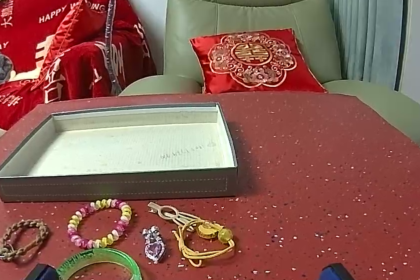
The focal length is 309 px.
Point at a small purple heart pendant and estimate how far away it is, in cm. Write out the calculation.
Pixel: (154, 245)
Edge pixels: (152, 226), (156, 264)
Size in pixels = √((156 - 152)² + (264 - 226)²) = 38 px
True size ≈ 3.4 cm
Distance from the camera = focal length × true size / size in pixels = 309 × 3.4 / 38 = 27.6 cm
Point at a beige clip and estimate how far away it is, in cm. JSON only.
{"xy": [166, 212], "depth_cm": 30.8}
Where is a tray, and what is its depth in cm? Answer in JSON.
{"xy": [116, 183], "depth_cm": 32.0}
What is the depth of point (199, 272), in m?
0.25
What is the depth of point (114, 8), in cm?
82.9
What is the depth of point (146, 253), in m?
0.26
